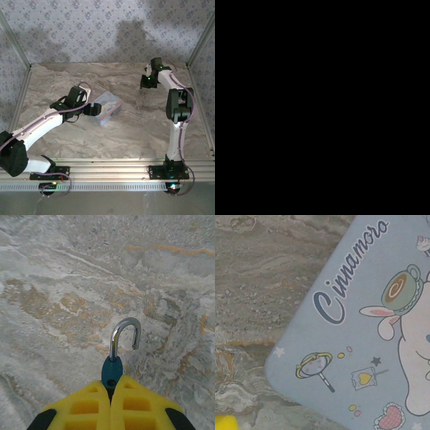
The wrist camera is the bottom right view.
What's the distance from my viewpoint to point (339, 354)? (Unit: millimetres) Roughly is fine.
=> 160 mm
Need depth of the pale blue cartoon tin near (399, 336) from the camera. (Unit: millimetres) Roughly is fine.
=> 166 mm
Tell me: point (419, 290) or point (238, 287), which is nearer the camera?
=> point (419, 290)
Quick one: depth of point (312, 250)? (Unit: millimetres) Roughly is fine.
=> 259 mm
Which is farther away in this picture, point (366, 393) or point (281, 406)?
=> point (281, 406)
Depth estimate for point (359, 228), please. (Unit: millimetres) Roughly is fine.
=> 182 mm
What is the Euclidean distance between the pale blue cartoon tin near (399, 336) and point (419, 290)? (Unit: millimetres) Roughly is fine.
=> 36 mm
